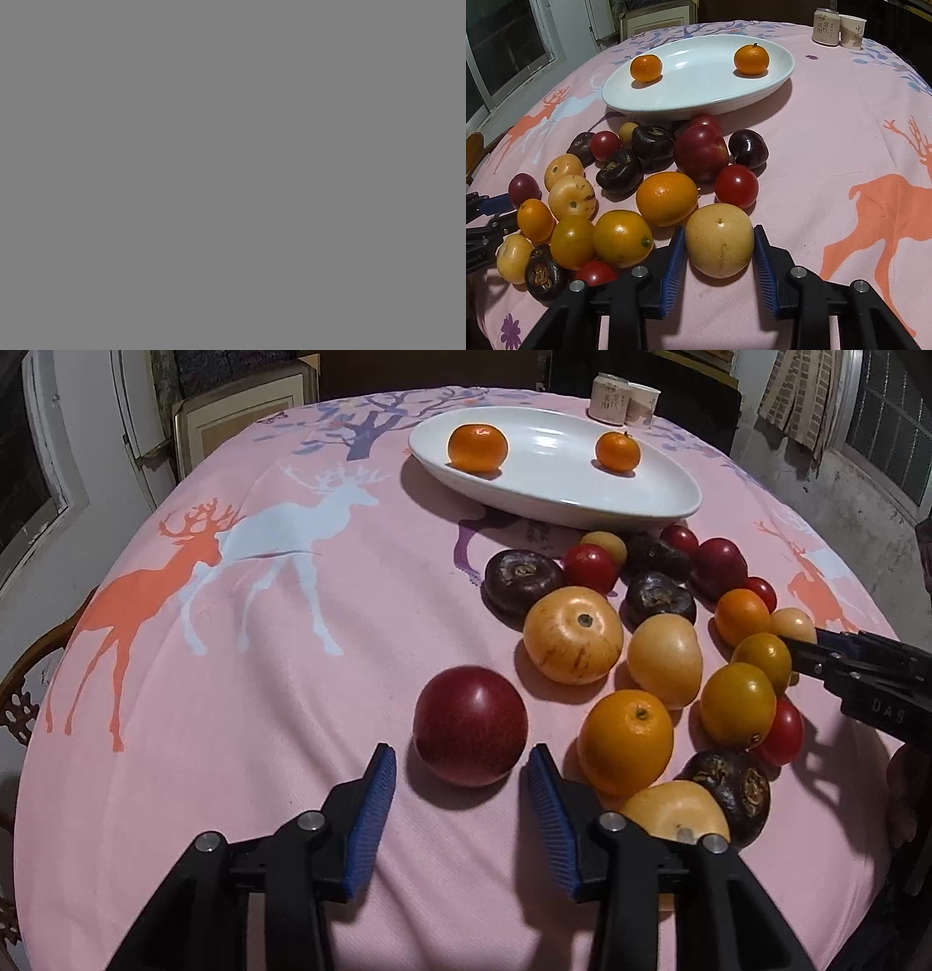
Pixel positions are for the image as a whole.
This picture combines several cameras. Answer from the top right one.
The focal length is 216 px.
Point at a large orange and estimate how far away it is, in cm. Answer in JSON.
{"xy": [667, 198], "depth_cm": 12.4}
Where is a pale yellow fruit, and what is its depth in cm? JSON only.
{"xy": [719, 239], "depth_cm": 9.9}
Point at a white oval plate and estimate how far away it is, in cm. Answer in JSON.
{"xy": [753, 93], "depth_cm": 17.7}
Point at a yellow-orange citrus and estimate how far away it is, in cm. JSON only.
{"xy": [622, 238], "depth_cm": 10.6}
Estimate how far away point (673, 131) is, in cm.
20.0
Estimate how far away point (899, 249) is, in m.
0.107
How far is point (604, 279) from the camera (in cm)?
9.9
